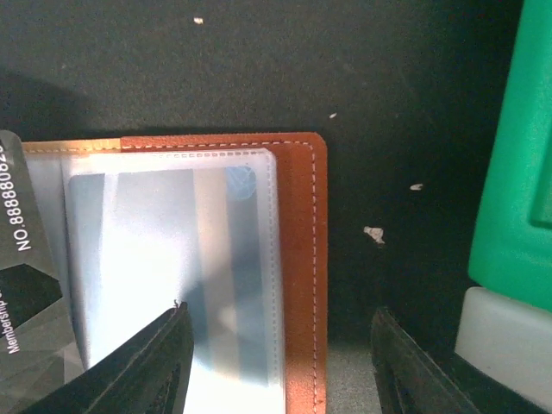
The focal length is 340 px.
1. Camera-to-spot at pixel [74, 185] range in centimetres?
about 9.5 centimeters
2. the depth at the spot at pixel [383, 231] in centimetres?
about 9.9 centimeters
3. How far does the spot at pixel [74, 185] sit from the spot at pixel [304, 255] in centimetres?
about 6.8 centimeters
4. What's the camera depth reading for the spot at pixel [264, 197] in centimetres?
about 9.2 centimeters
